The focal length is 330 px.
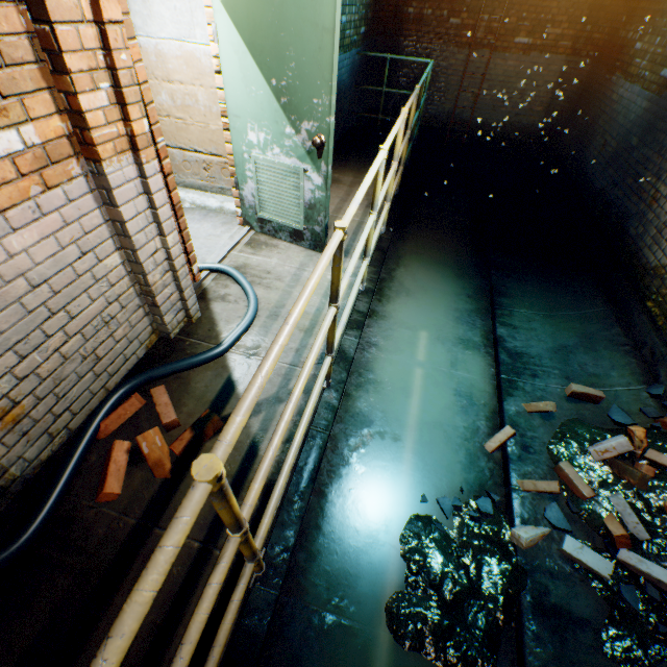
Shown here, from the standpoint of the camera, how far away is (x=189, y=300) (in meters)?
2.69

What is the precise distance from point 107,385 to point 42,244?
3.38 feet

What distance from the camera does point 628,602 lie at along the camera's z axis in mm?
2186

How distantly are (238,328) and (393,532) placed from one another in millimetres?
2089

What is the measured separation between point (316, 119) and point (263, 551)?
313cm

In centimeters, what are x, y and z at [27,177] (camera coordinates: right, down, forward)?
(-138, -70, 150)

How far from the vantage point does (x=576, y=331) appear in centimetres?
412

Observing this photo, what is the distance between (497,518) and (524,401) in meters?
1.32

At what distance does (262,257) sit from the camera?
11.7 ft

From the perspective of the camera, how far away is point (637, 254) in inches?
167

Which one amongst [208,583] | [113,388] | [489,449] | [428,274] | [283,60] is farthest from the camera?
[428,274]

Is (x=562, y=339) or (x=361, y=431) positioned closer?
(x=361, y=431)

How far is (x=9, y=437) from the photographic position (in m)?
1.73

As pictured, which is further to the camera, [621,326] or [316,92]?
[621,326]

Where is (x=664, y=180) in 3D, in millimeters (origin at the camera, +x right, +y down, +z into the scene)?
(4039, -1863, 4070)

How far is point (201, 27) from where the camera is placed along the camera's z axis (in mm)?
3000

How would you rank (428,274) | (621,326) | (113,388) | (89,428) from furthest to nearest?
(428,274) → (621,326) → (113,388) → (89,428)

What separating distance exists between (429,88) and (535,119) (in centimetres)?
257

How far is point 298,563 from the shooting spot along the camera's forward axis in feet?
8.32

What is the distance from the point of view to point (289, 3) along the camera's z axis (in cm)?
237

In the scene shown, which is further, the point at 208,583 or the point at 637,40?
the point at 637,40

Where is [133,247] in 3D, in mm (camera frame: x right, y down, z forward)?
(-1251, -539, 2090)

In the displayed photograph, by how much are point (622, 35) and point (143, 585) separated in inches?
380
